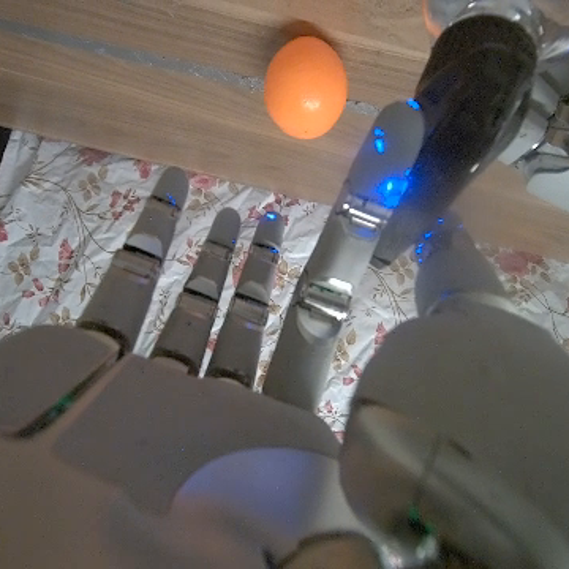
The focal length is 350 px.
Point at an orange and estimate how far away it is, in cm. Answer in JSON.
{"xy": [307, 86], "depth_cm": 28.9}
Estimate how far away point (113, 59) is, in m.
0.391
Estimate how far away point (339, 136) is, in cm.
43.5
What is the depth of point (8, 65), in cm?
44.3
